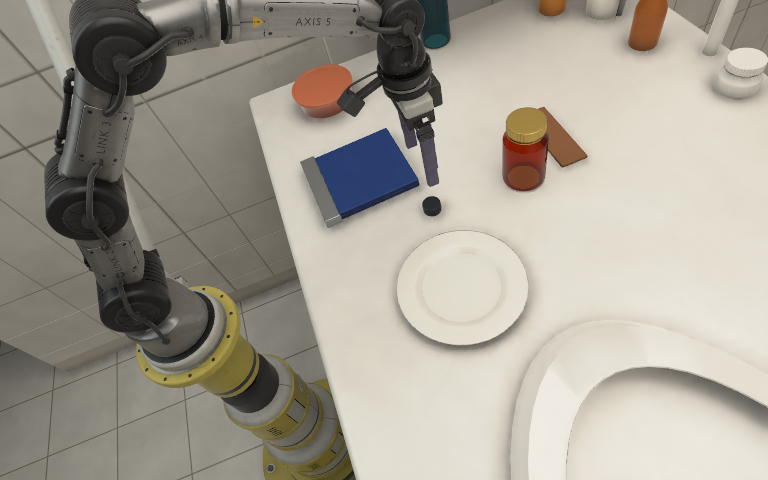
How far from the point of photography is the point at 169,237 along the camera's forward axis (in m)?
1.531

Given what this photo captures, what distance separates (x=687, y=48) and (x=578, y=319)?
63.9 centimetres

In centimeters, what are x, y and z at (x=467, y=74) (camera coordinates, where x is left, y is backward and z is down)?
(-17.8, -105.4, -35.2)

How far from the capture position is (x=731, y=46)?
5.662 ft

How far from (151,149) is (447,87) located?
2.554 feet

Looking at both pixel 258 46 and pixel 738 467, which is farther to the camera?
pixel 258 46

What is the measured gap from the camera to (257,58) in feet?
3.911

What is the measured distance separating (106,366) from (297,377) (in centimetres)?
114.4

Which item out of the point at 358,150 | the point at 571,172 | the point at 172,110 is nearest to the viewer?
the point at 571,172

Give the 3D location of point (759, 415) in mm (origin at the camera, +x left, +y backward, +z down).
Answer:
(-446, -589, 209)

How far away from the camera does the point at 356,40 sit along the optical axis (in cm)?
124.2

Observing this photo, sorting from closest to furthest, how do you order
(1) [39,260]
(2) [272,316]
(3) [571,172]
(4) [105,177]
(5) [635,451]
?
(4) [105,177], (5) [635,451], (3) [571,172], (1) [39,260], (2) [272,316]

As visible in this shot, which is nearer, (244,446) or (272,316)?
(244,446)

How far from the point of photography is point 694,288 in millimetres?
698

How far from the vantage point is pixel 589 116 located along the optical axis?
919 mm

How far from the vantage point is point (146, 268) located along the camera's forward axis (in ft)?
2.246

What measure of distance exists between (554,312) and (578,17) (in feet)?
2.372

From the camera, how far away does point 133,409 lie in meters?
1.731

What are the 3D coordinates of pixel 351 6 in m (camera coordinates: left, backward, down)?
(0.034, -0.523, -0.247)

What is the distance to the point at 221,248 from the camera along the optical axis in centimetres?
164.4

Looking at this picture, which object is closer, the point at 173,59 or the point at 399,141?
the point at 399,141

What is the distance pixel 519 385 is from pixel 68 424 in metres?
1.746

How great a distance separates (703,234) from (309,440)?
3.037ft
